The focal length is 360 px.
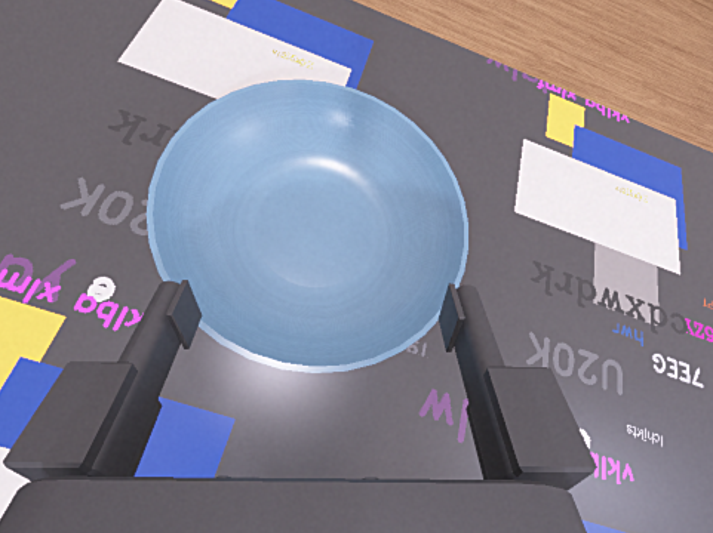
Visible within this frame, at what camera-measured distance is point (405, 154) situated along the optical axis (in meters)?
0.244

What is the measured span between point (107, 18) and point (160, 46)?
42 mm

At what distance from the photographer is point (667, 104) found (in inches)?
66.03

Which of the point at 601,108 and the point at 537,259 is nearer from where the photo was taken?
the point at 537,259

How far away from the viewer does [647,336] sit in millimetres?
274

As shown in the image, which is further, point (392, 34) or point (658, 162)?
point (658, 162)

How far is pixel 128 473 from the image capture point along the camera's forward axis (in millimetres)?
110

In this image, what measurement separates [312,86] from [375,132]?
0.167ft

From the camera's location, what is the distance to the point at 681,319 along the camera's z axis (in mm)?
287

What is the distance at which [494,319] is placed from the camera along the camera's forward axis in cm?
24.9

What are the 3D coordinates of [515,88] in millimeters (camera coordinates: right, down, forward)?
(143, -162, 327)

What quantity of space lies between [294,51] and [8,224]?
22.6 cm

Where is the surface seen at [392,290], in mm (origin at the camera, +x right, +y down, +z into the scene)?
(22, 15, 225)

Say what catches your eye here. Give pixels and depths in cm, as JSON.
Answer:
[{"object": "bowl", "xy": [309, 225], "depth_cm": 23.4}]

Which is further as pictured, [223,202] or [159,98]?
[159,98]

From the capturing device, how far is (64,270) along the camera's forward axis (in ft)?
0.644

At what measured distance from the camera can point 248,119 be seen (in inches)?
8.81

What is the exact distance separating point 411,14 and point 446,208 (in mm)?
1612
